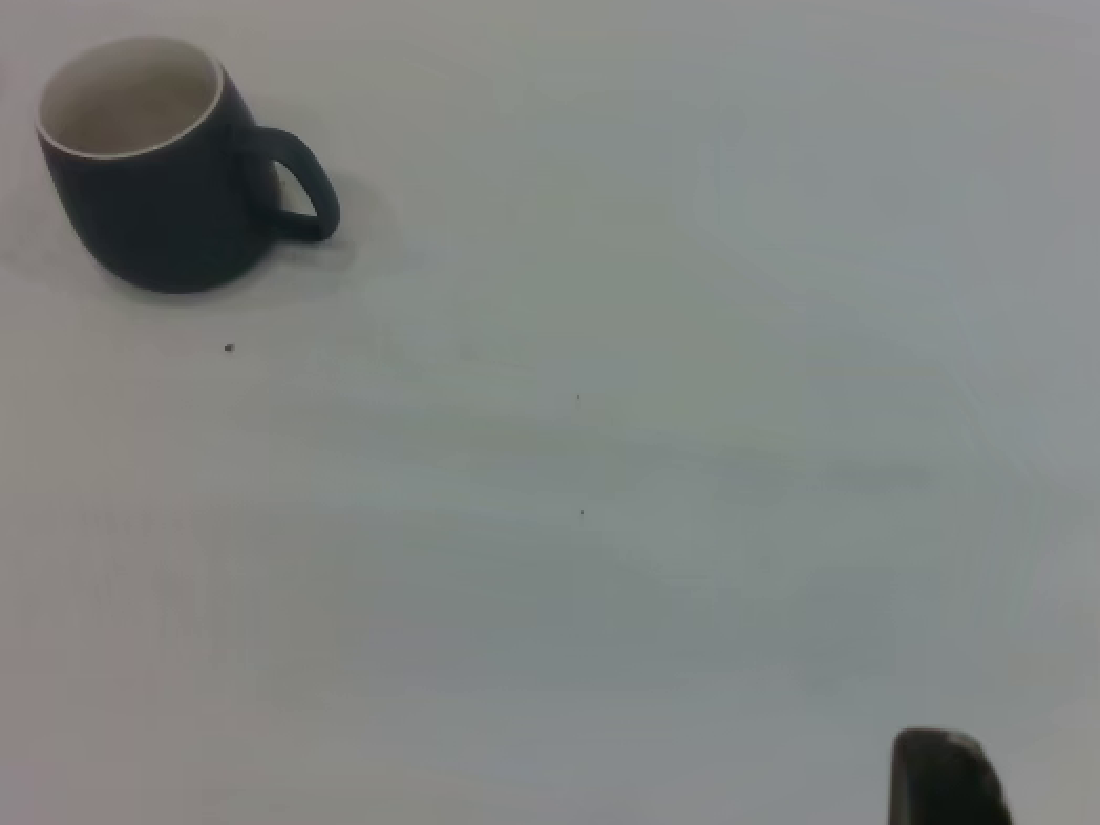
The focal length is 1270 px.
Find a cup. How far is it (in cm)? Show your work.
Pixel: (160, 164)
Opposite edges: (64, 207), (254, 124)
Size in pixels = sqrt((254 - 64)^2 + (207 - 124)^2) = 207 px
Physical size: about 8.9 cm
Distance from the camera = focal length * physical size / size in pixels = 1270 * 8.9 / 207 = 54.6 cm
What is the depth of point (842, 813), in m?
0.469
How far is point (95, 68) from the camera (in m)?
0.573
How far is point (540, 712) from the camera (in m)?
0.491
